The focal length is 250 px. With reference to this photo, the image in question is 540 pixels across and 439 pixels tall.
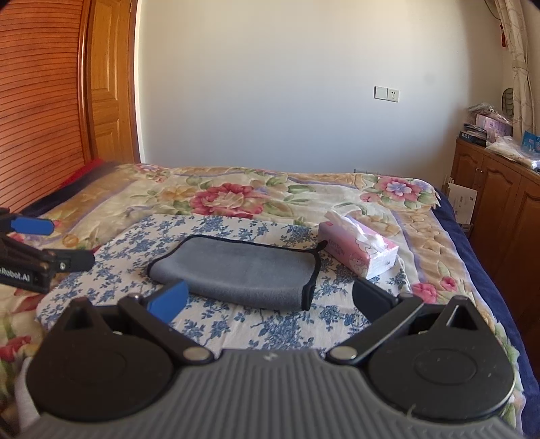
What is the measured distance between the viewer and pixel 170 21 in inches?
53.95

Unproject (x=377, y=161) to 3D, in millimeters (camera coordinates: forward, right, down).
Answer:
(1605, 745, -416)

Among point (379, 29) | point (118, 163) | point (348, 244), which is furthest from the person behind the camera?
point (379, 29)

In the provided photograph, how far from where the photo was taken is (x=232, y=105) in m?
1.640

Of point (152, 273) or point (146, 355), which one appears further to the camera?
point (152, 273)

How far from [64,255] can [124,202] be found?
75.0cm

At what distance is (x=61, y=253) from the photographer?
13.2 cm

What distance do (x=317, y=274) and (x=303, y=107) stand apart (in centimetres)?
141.4

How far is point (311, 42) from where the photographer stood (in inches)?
52.39

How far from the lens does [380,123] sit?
148.5 cm

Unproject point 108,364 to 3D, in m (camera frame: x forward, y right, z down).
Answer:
(0.044, -0.040, 0.035)

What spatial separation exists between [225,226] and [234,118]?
130.5 centimetres

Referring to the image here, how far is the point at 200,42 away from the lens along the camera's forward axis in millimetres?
1439

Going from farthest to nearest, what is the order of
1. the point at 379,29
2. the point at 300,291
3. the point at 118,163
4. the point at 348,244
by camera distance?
the point at 379,29 > the point at 118,163 > the point at 348,244 > the point at 300,291

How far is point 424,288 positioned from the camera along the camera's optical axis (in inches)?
17.09

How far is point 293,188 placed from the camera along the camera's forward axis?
90.9 centimetres

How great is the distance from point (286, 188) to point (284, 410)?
34.97 inches

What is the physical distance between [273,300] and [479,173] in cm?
151.7

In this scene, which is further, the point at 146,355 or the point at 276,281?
the point at 276,281

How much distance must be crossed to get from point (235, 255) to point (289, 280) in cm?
13.2

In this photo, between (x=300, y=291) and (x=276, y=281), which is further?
(x=276, y=281)

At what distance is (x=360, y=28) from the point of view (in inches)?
47.55

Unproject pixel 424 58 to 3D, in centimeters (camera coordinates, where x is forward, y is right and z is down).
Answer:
(118.8, 104.5, -110.2)
